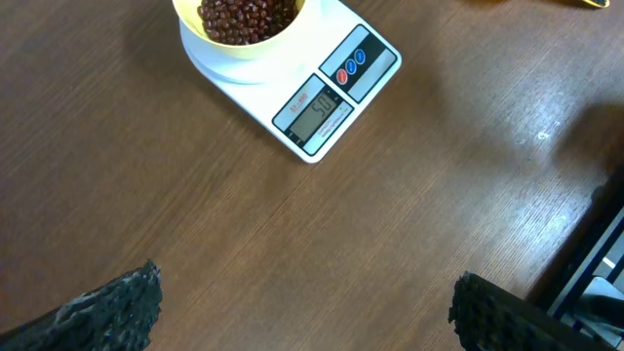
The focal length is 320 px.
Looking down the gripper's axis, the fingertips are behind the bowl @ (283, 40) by 0.239 meters.
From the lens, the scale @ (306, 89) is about 0.319 meters away.
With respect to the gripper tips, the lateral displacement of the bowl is 0.026 meters left.
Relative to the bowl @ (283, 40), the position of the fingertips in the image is lower.
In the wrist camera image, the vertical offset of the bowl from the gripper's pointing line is 0.057 meters up.
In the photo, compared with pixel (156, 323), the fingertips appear higher.
